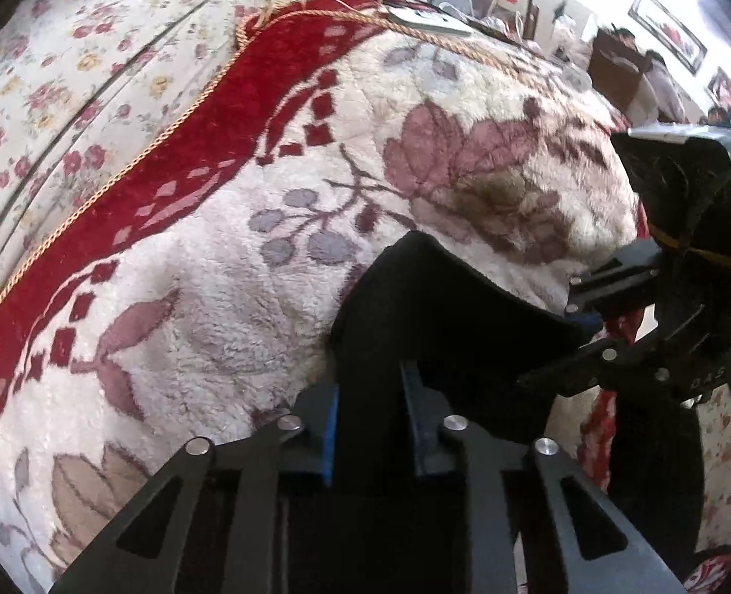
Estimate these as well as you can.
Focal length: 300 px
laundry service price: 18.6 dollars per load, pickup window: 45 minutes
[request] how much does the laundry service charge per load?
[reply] it charges 18.6 dollars per load.
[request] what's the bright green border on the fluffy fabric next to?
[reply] the border's red, beside a twisted gold-toned cord
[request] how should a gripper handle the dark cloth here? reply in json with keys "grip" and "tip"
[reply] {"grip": "pinch a single edge gently", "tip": "lift slowly so the cloth doesn't slip or bunch up"}
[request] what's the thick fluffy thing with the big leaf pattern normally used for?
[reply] keeping warm in bed
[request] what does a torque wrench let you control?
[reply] how tightly a bolt is turned
[request] hey which is further back, the fluffy blanket at (225, 294) or the spot at pixel (305, 456)
[reply] Looks like the fluffy blanket at (225, 294).
